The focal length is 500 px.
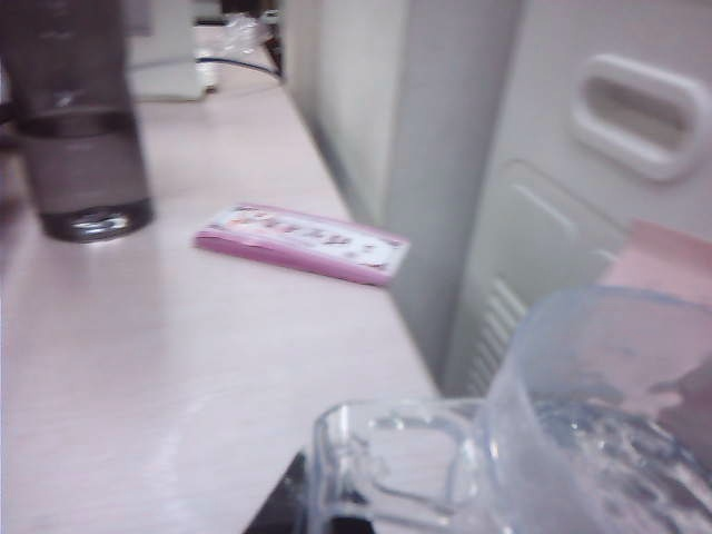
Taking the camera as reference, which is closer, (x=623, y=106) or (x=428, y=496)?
(x=428, y=496)

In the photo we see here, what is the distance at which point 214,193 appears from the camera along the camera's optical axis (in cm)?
38.7

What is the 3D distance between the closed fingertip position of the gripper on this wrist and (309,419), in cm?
12.1

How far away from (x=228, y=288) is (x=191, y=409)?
8.7 cm

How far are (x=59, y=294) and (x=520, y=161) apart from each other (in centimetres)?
28.4

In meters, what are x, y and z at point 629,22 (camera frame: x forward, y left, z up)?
(0.237, -0.124, 0.115)

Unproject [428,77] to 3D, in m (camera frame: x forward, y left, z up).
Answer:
(0.346, -0.043, 0.131)

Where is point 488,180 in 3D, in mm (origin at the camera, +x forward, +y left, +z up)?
(369, -90, 64)

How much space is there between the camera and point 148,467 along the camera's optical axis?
0.621 ft

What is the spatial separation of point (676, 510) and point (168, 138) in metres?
0.47

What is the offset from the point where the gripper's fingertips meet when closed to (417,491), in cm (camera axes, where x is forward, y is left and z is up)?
(7.9, -2.7, -3.8)

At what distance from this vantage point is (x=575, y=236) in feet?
0.93

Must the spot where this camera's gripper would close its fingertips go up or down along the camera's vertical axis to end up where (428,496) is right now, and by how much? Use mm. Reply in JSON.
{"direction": "down", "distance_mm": 39}

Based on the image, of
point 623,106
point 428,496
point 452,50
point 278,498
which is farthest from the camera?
point 452,50

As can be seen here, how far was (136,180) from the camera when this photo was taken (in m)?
0.32

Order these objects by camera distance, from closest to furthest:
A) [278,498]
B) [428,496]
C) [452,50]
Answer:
[278,498] < [428,496] < [452,50]

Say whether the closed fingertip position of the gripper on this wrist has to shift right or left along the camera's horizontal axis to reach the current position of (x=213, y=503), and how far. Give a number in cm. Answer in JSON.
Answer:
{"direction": "left", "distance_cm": 4.4}

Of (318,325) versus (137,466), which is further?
(318,325)

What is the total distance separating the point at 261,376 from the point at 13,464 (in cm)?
9.7

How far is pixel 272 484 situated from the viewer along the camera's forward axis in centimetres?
18.7

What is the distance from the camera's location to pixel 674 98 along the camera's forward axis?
216mm

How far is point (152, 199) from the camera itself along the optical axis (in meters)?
0.37

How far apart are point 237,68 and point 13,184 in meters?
0.43

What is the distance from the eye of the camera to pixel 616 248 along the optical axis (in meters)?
0.26

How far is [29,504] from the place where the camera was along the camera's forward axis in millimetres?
174

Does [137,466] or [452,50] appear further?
[452,50]

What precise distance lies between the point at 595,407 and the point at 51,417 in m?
0.22
